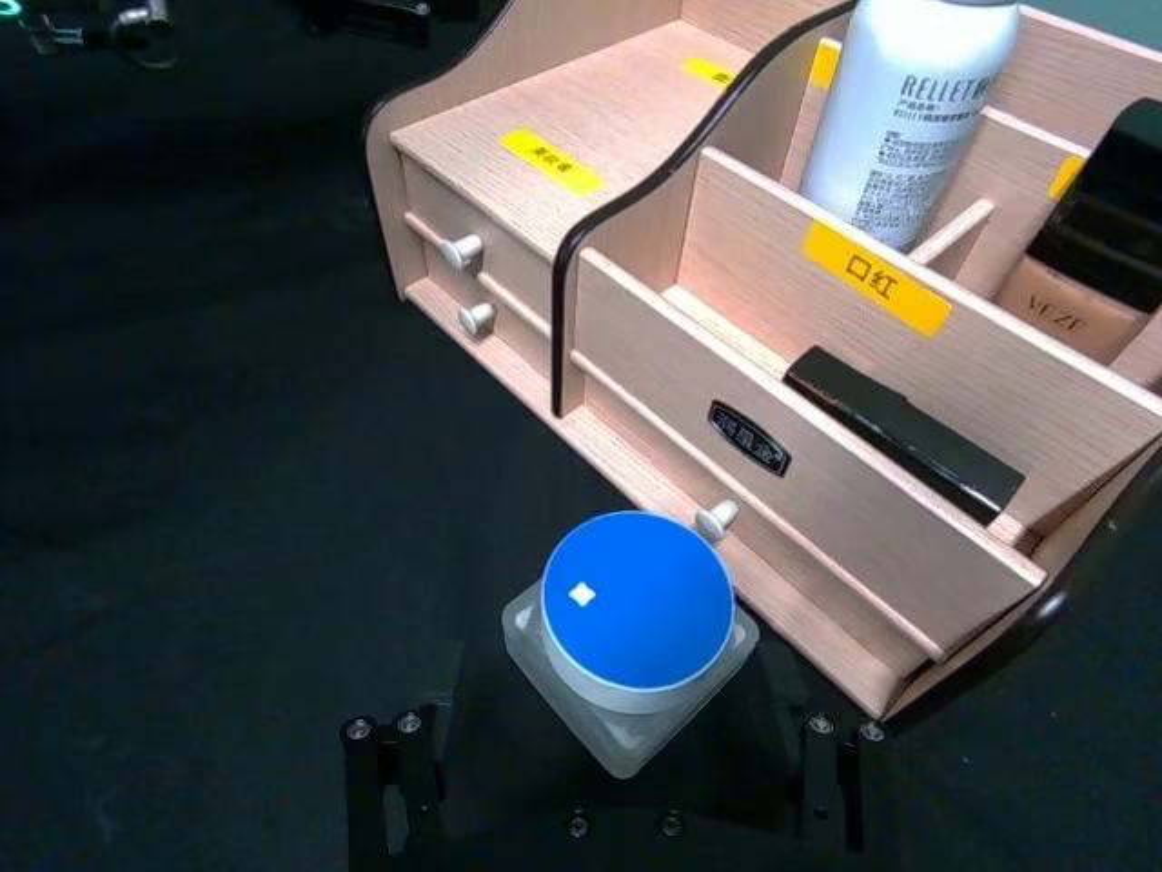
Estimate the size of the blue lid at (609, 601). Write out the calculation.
Physical size ≈ 5.2 cm
Endpoints: (541, 601), (732, 601)
Size in the image = 732 − 541 = 191 px
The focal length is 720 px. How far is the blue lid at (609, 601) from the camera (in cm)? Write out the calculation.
Depth = focal length × physical size ÷ size in the image = 720 × 5.2 ÷ 191 = 19.6 cm
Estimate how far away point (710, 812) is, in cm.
21.6
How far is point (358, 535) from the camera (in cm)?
26.9
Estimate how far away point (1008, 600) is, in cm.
17.1
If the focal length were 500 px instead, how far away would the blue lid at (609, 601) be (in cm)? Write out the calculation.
Depth = focal length × physical size ÷ size in the image = 500 × 5.2 ÷ 191 = 13.6 cm
